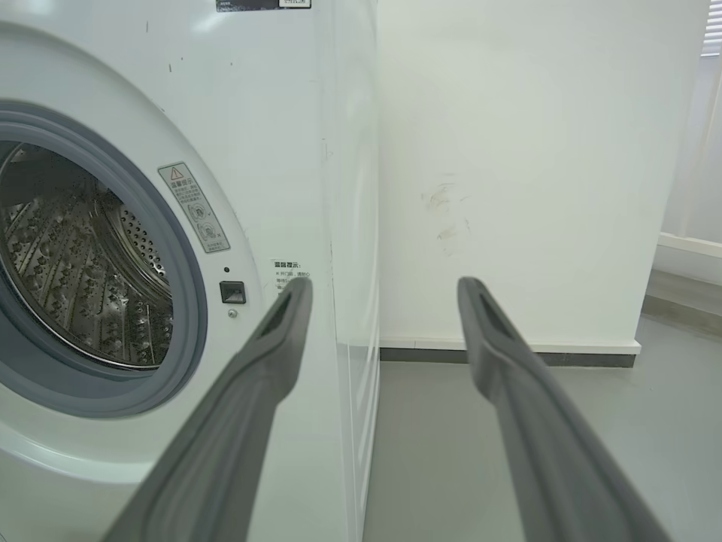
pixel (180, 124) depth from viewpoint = 11.2 inches
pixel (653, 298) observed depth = 48.5 inches
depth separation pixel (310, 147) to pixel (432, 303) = 27.9 inches
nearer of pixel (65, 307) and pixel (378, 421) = Pixel (65, 307)
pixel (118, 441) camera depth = 17.9 inches
